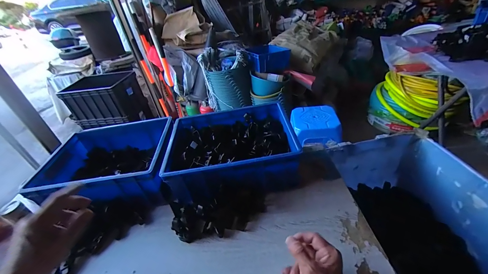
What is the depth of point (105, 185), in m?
0.607
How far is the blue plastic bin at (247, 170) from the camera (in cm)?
65.2
